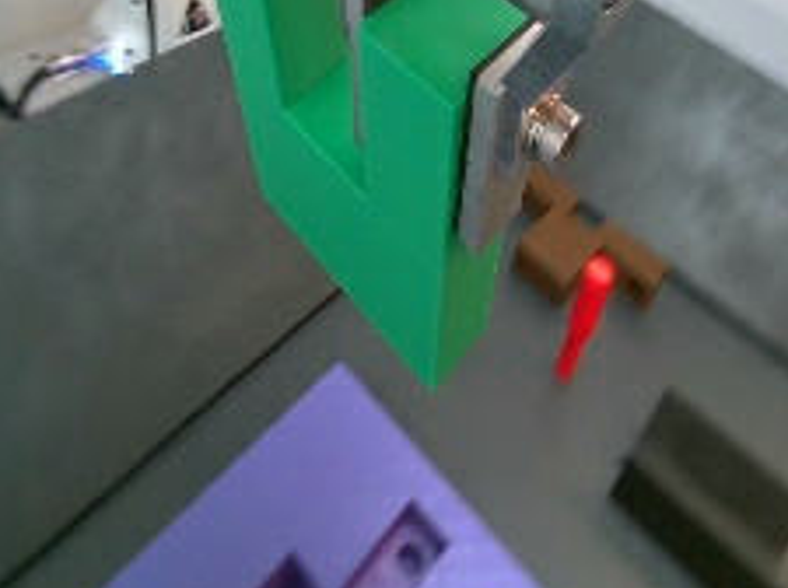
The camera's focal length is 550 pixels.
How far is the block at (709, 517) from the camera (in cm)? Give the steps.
True size ≈ 9.5 cm
Opposite edges: (672, 556), (762, 463)
Size in pixels = √((762 − 672)² + (556 − 463)²) = 129 px
Depth = focal length × true size ÷ size in pixels = 550 × 9.5 ÷ 129 = 40.5 cm
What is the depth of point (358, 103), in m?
0.15
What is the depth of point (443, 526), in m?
0.36
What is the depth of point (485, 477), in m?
0.45
